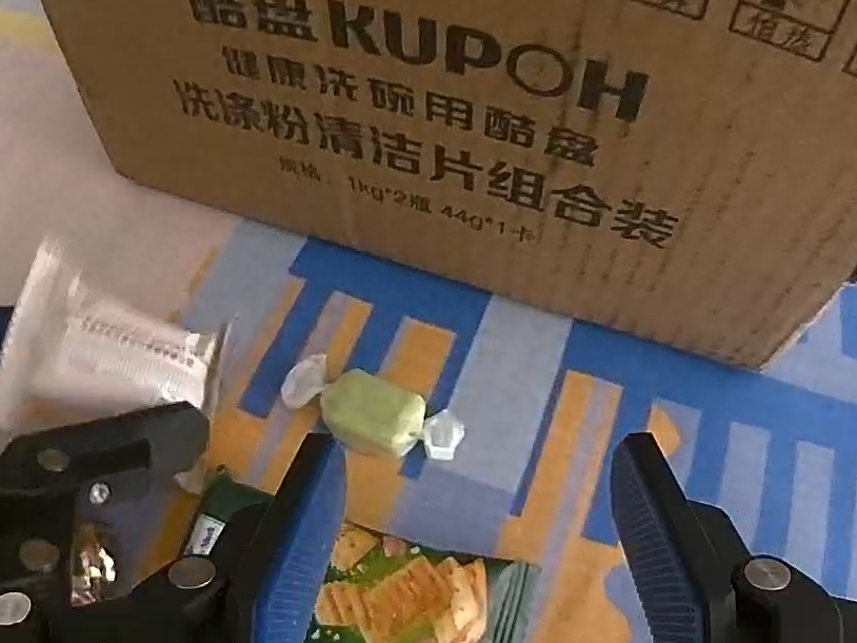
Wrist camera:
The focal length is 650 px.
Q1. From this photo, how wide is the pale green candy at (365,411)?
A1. 2.0 cm

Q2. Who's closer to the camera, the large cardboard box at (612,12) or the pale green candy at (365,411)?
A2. The large cardboard box

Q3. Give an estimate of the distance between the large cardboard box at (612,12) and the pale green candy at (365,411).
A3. 11.1 cm

